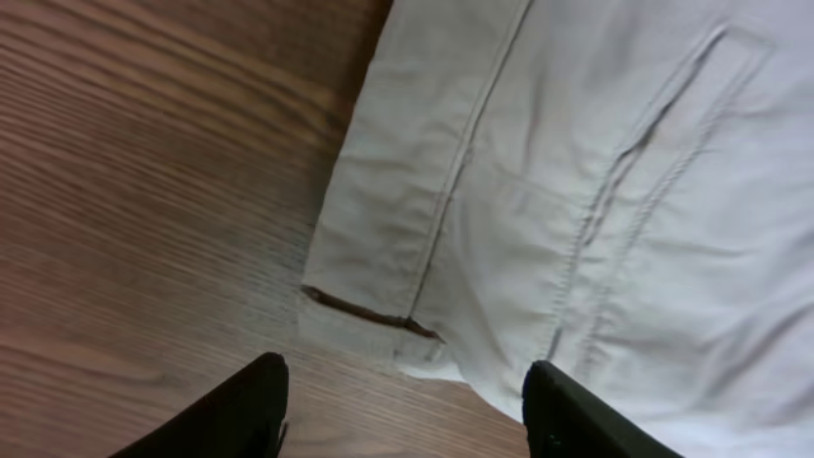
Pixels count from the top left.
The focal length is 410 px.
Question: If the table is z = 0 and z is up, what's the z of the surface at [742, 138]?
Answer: 0.0cm

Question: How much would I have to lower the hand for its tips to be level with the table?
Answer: 8.4cm

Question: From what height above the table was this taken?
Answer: 16.5cm

